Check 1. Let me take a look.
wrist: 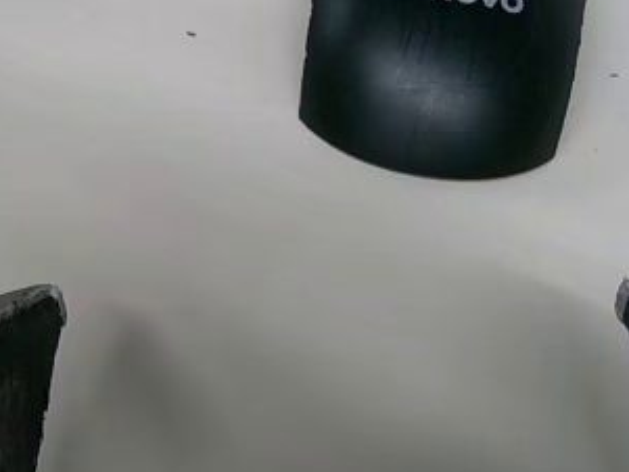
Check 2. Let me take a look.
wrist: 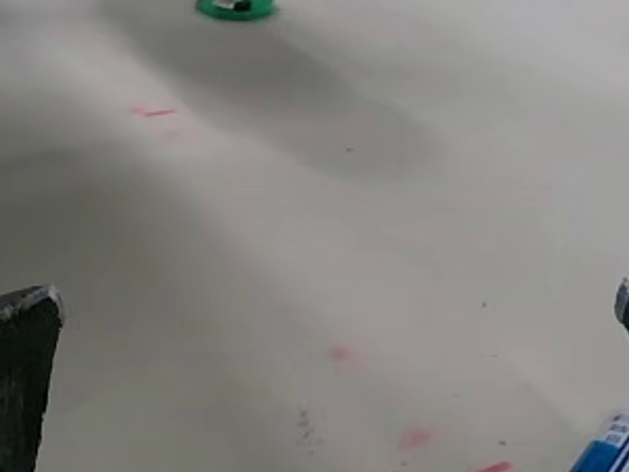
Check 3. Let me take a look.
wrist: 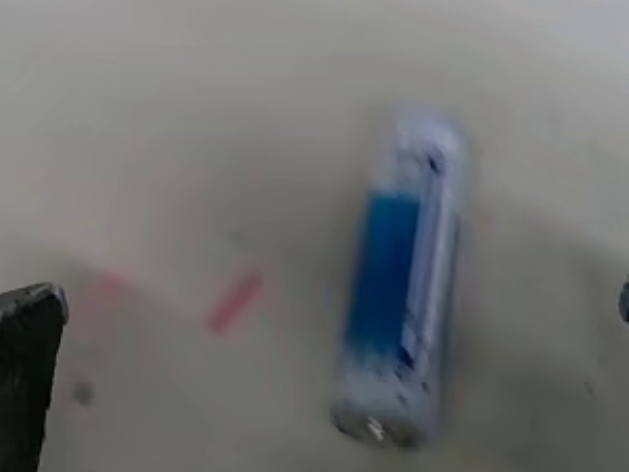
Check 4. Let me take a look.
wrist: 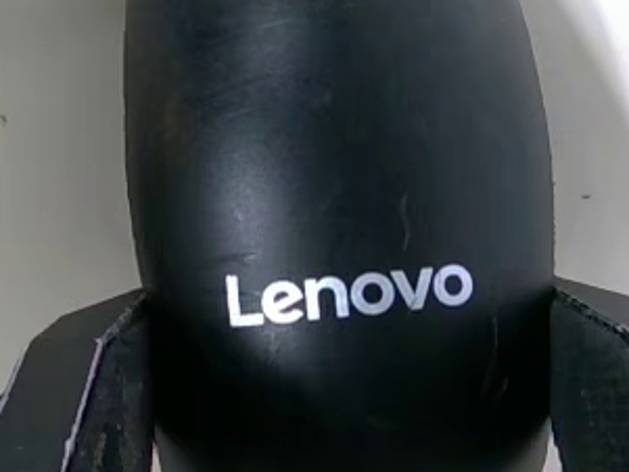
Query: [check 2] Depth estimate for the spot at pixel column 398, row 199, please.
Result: Around 30.7cm.
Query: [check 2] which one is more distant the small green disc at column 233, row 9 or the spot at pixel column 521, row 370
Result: That would be the small green disc at column 233, row 9.
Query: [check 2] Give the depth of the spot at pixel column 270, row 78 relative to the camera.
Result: That's 40.4cm.
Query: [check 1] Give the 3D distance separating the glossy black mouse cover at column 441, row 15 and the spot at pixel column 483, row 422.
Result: About 7.2cm apart.
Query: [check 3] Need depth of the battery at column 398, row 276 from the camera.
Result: Maybe 11.9cm.
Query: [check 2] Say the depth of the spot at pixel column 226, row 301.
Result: About 24.2cm from the camera.
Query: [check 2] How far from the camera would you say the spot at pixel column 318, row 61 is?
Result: 42.9cm.
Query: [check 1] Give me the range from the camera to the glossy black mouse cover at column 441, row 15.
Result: Around 14.5cm.
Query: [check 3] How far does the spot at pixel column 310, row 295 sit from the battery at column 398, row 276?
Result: My estimate is 1.3cm.
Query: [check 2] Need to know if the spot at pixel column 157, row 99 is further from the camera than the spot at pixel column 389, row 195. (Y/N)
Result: Y
